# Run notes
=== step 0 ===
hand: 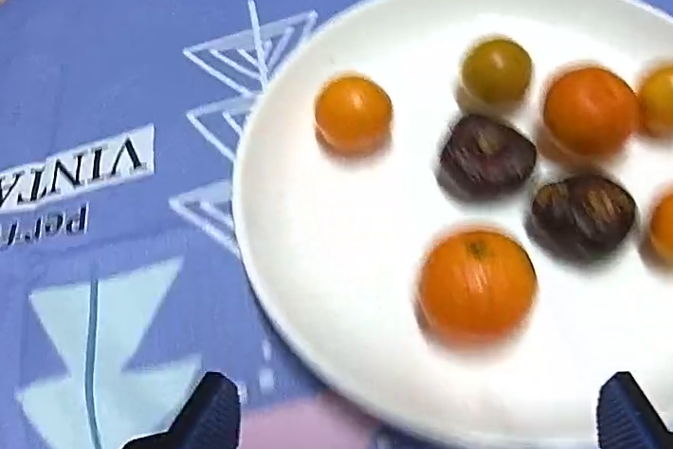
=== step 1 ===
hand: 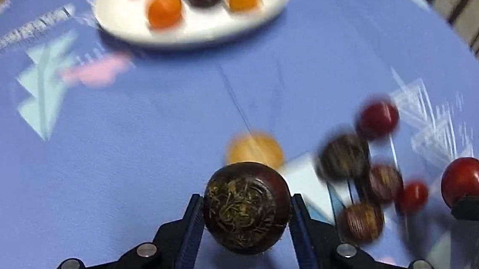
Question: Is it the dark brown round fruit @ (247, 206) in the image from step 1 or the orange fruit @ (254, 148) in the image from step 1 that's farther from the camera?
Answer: the orange fruit

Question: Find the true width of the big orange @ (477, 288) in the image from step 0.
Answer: about 4.4 centimeters

